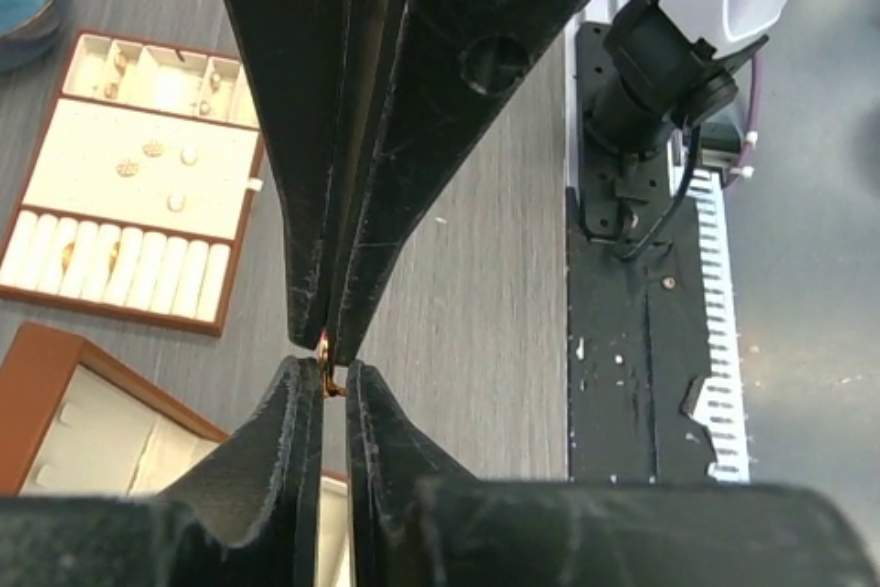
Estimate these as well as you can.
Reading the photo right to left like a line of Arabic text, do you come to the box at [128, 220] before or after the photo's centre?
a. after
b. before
a. after
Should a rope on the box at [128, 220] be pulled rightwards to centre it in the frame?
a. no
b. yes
b. yes
